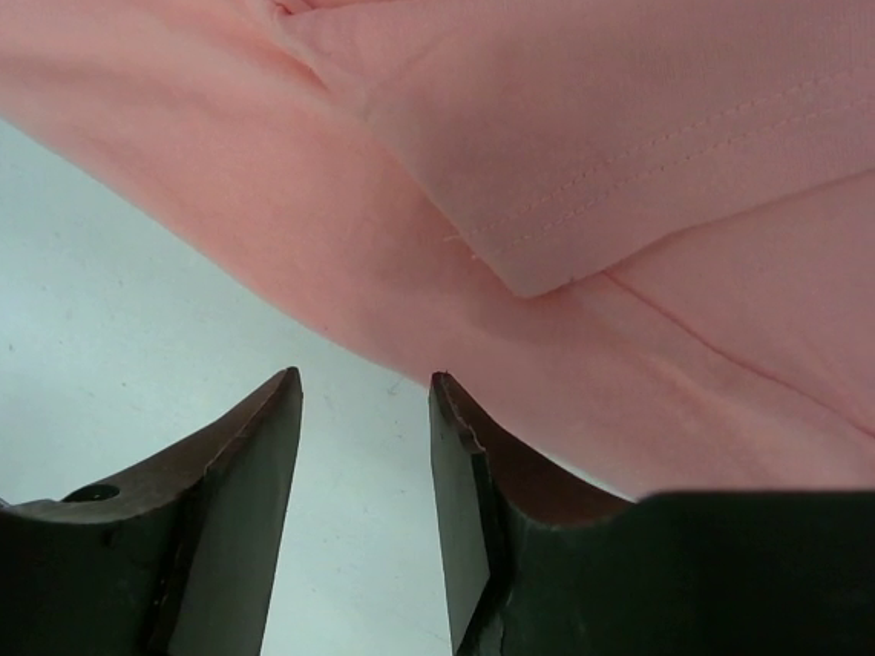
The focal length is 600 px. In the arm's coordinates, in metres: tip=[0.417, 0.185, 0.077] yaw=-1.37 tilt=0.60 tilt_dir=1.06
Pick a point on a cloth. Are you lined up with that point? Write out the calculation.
Cloth: at (589, 140)
Where the gripper would land, going straight down: (434, 309)
Offset right in the picture ≈ 0.037 m
Offset up in the picture ≈ 0.056 m
Picture right, in the arm's axes = (cos(yaw), sin(yaw)) = (cos(-1.37), sin(-1.37)) = (0.199, -0.980)
Picture up, in the arm's axes = (-sin(yaw), cos(yaw)) = (0.980, 0.199)
Move = offset right * picture right + offset up * picture up = 0.037 * (0.199, -0.980) + 0.056 * (0.980, 0.199) = (0.062, -0.025) m
New position = tip + move = (0.417, 0.185) + (0.062, -0.025) = (0.479, 0.160) m
Length of the move = sqrt(0.062^2 + (-0.025)^2) = 0.067 m
Lined up (within 0.02 m)? 0.067 >= 0.02, so no
